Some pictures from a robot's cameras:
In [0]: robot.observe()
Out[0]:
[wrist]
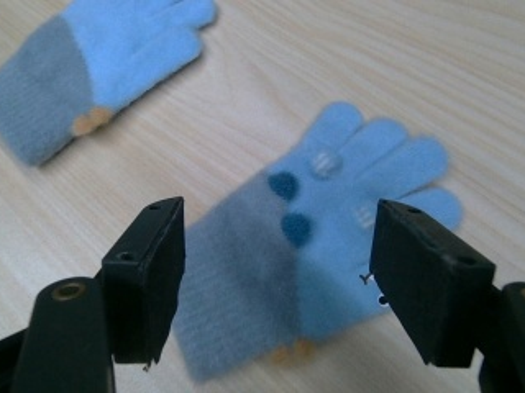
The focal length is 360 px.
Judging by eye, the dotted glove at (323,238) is 14 centimeters from the camera.
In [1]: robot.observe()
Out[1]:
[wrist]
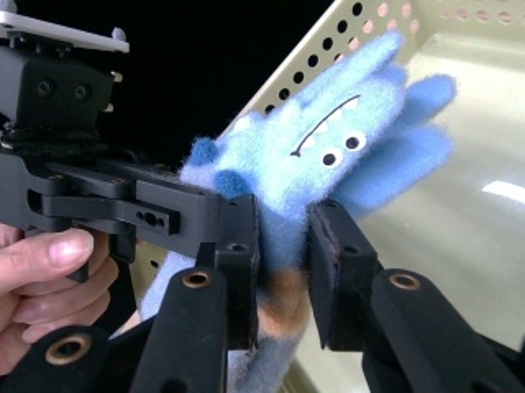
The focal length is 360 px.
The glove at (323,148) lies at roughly 9 centimeters from the camera.
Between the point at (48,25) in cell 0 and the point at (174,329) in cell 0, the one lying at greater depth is the point at (48,25) in cell 0.
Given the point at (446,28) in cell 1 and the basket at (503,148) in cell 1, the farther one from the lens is the point at (446,28) in cell 1.
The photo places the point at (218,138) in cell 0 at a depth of 17 centimeters.
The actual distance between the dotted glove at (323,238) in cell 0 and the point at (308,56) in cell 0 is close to 10 centimeters.
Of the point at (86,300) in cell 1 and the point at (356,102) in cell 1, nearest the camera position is the point at (356,102) in cell 1.
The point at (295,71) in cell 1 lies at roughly 25 centimeters from the camera.
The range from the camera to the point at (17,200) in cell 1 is 14 centimeters.
